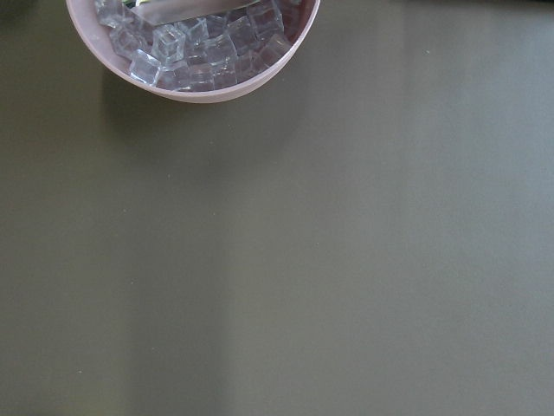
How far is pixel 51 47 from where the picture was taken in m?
0.395

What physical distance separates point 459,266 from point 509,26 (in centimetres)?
24.8

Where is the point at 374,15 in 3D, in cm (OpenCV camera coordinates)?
(9.7, -19.3, 40.2)

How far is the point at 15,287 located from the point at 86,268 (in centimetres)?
7.0

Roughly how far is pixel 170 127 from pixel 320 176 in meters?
0.155

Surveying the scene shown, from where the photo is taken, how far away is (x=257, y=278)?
0.382 m

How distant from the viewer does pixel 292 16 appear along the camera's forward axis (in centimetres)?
35.3

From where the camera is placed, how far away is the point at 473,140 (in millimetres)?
395

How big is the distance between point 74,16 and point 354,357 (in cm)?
37.1

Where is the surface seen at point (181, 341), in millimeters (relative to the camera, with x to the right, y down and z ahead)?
(-91, 126, 377)

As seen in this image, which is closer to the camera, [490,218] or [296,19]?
[296,19]

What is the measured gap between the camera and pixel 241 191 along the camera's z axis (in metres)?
0.388

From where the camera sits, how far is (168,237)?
38.3cm

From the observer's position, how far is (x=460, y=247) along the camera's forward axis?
387 mm

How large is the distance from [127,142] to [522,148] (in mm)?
388

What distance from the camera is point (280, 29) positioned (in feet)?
1.137

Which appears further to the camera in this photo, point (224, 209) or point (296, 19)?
point (224, 209)

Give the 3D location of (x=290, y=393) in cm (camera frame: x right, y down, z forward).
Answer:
(1.2, 17.5, 37.5)

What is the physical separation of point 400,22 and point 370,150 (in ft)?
0.439

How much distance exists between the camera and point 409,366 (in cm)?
37.8
